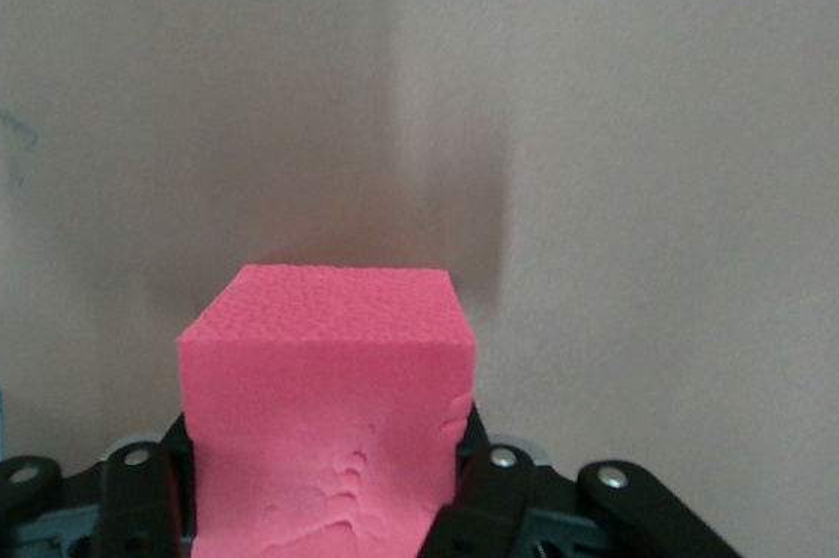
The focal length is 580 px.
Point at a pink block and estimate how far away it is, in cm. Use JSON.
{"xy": [329, 377], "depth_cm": 11.2}
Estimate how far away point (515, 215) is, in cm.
17.0
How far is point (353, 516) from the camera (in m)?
0.119
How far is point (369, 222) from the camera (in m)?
0.170
